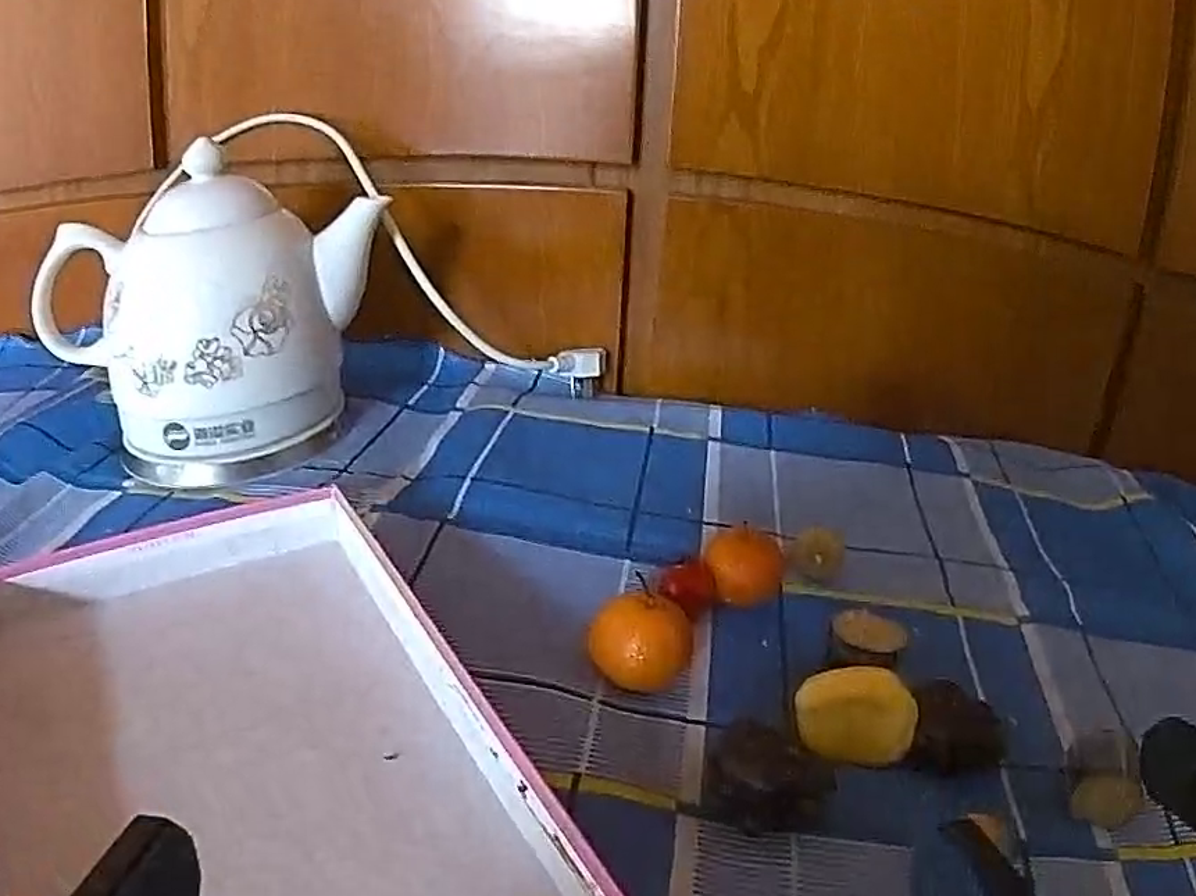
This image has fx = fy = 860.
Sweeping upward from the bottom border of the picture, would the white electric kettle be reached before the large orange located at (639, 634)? no
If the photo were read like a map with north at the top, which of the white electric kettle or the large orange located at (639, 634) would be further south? the large orange
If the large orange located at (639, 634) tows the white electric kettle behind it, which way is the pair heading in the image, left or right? right
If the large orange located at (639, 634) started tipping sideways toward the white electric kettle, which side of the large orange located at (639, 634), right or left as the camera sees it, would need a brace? left
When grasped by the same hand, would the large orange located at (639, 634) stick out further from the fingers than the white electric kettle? no
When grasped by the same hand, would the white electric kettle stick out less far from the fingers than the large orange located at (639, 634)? no
